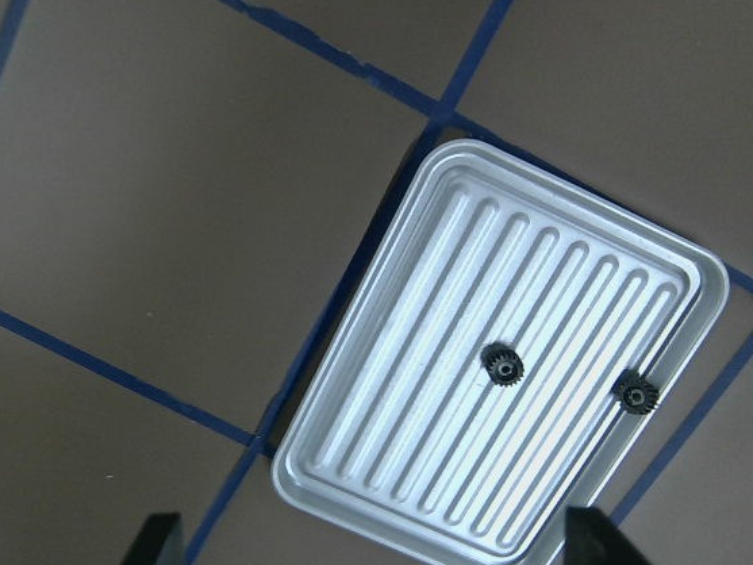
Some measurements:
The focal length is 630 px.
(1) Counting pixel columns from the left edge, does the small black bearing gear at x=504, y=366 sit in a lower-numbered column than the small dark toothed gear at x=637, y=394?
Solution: yes
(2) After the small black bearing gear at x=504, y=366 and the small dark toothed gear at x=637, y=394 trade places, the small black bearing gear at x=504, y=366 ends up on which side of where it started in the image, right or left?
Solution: right
